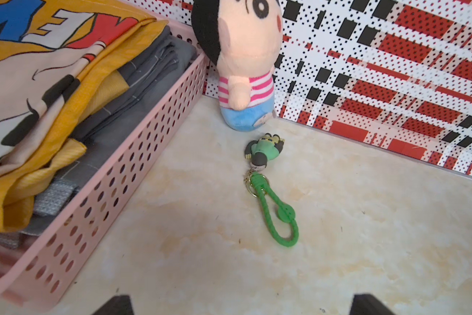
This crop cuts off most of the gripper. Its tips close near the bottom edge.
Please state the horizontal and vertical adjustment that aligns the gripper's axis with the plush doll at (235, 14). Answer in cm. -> Left: 0.5 centimetres, up: 10.6 centimetres
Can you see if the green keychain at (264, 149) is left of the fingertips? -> No
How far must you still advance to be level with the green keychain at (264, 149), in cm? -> ~23.5 centimetres
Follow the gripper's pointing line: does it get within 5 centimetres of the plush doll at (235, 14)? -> No
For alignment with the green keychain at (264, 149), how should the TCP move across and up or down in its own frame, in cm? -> Right: 3.2 centimetres, down: 3.6 centimetres
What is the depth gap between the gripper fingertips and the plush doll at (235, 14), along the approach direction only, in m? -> ~0.219 metres
